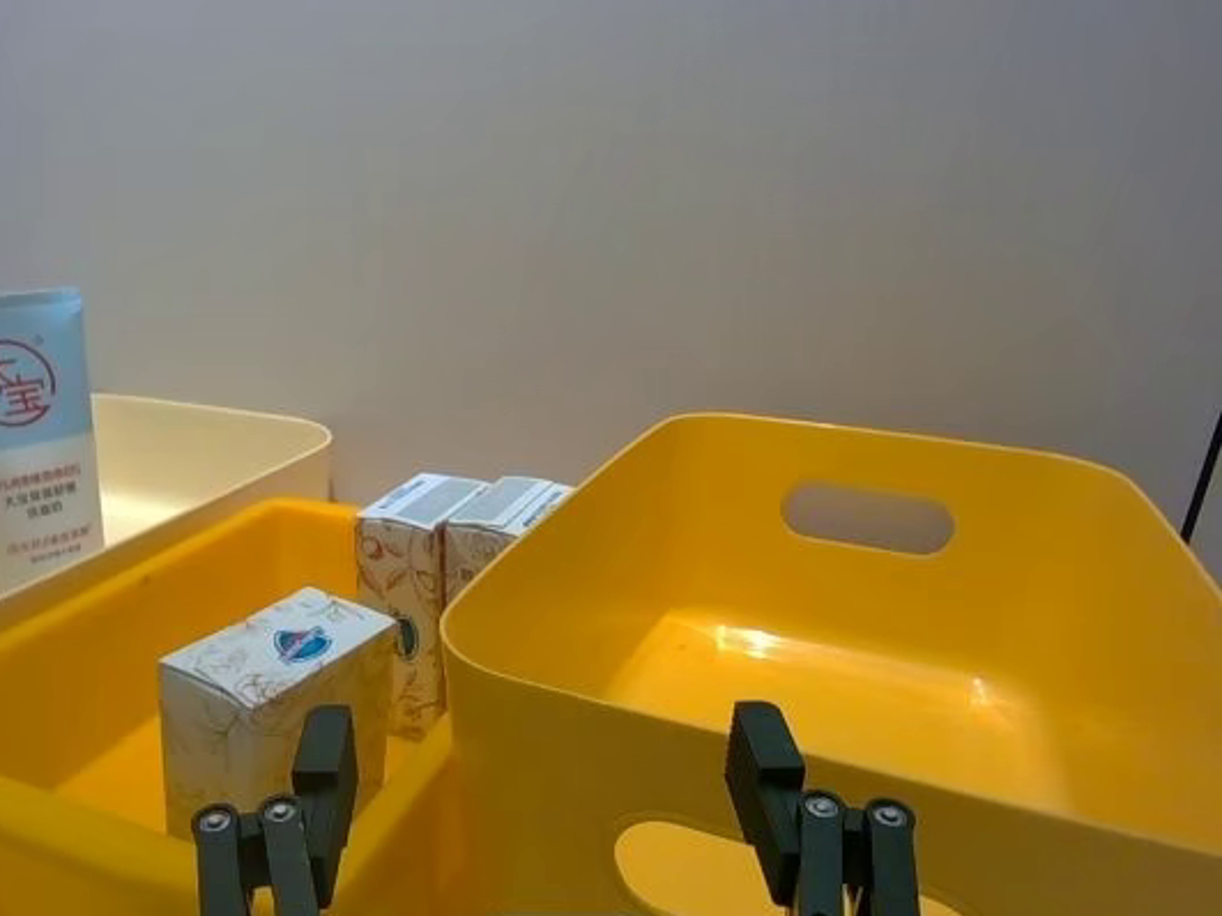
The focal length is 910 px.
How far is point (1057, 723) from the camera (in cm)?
38.5
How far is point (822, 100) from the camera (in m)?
0.411
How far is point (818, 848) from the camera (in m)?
0.144
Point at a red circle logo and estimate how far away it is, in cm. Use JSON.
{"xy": [8, 373], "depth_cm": 39.5}
